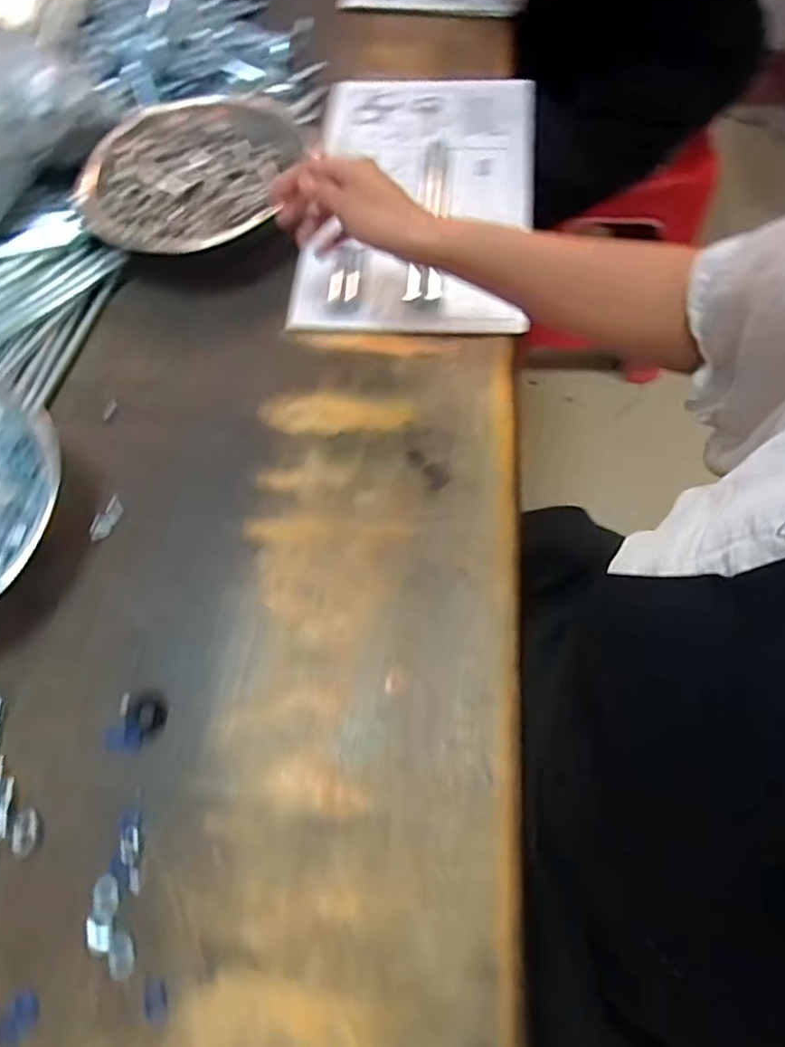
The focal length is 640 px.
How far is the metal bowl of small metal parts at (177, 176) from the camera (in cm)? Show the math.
Endpoints: (74, 197), (305, 152)
True span ≈ 24.2 cm
Span in the image = √((305 − 74)² + (197 − 152)²) = 235 px
Depth = focal length × true span ÷ span in the image = 640 × 24.2 ÷ 235 = 65.9 cm
